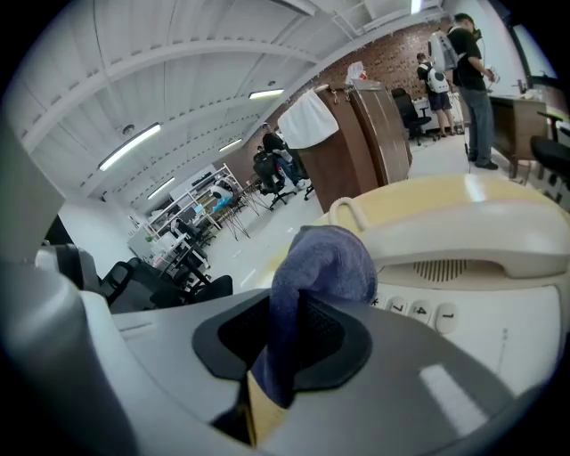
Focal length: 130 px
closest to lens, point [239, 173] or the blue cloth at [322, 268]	the blue cloth at [322, 268]
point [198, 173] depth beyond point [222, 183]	201.6 centimetres
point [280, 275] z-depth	9.4 centimetres
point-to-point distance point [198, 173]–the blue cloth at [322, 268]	574.7 centimetres
